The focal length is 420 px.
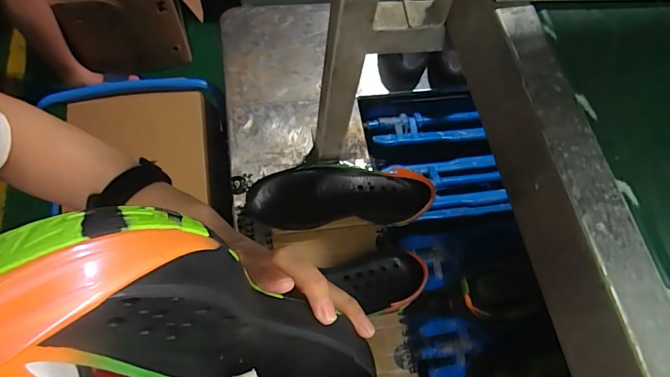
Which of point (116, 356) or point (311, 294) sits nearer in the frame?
point (116, 356)

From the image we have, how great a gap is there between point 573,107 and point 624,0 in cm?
14.1

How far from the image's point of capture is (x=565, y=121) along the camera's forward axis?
1.039 ft

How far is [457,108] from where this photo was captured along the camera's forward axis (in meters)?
0.840

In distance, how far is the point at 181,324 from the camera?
0.666 ft

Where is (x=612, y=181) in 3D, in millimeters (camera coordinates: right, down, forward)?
(201, -5, 298)

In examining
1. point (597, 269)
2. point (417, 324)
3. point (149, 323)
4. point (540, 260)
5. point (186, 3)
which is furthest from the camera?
point (186, 3)

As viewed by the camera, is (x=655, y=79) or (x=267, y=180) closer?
(x=655, y=79)

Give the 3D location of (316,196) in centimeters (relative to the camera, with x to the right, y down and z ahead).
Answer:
(-3.0, 1.4, 66.2)

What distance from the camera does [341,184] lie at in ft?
2.185

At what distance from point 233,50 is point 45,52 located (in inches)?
38.30

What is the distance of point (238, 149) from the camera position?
0.712 m

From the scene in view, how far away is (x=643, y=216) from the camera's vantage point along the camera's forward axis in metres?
0.292

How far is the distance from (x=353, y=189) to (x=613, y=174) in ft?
1.322

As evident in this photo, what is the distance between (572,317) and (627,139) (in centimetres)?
14.2

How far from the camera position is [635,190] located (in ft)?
0.982

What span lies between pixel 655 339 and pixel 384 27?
0.363m

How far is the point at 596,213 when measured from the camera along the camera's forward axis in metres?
0.288

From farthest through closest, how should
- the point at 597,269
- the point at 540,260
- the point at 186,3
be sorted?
the point at 186,3
the point at 540,260
the point at 597,269

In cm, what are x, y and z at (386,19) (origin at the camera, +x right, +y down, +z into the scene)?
(5.6, -18.5, 46.0)

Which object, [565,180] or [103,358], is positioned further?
[565,180]

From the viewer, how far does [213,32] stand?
172.7cm

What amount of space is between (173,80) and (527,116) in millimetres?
751
